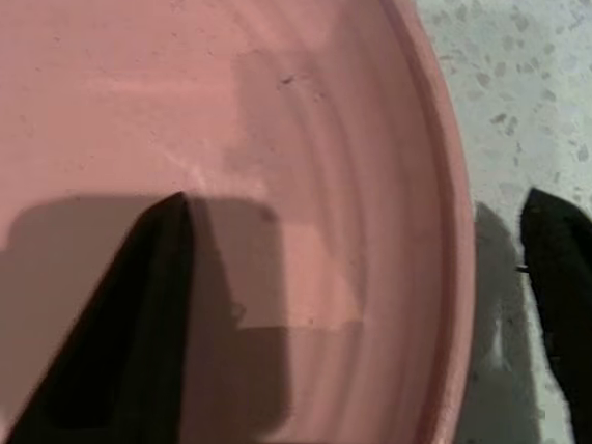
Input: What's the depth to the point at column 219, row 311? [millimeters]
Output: 126
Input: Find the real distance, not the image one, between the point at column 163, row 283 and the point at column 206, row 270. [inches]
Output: 1.2
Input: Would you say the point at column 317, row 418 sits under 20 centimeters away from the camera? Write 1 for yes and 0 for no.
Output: 1
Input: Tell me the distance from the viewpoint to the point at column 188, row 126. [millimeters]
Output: 133
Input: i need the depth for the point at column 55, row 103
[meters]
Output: 0.132
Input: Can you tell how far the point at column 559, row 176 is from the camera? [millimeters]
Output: 138
